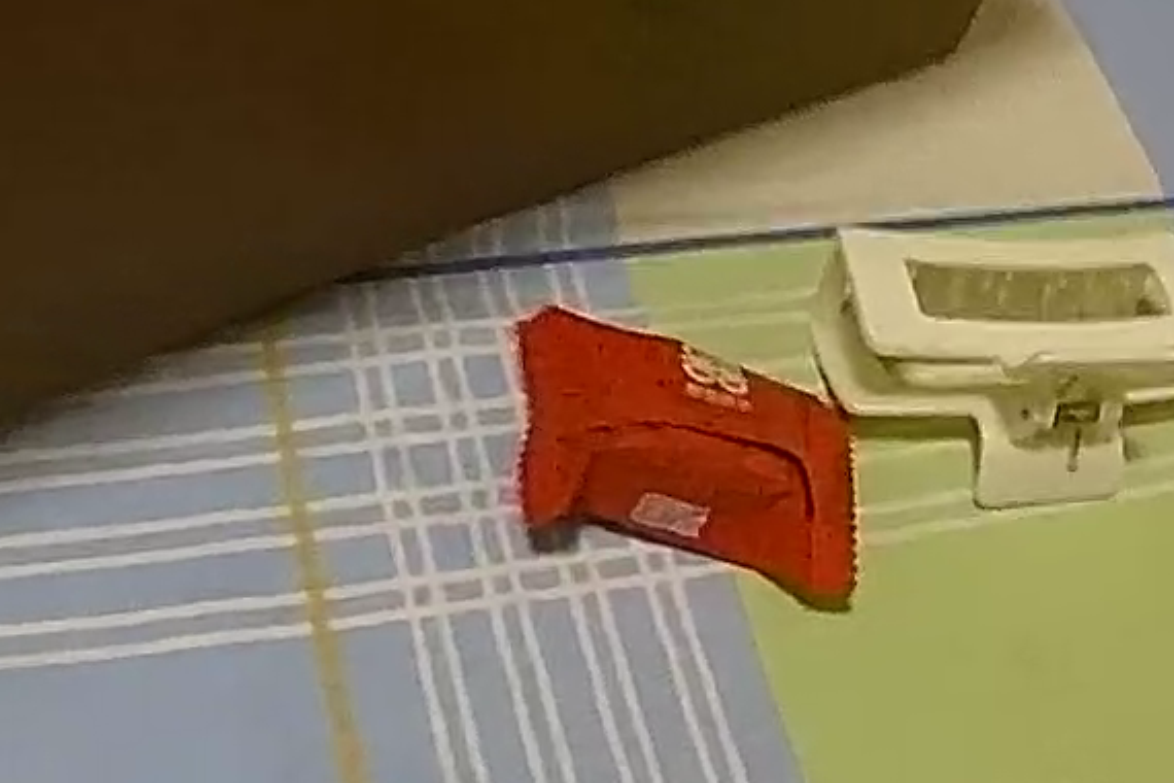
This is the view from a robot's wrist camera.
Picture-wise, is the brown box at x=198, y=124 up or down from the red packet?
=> up
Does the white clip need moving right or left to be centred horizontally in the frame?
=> left
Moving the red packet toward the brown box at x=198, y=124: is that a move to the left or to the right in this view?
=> left
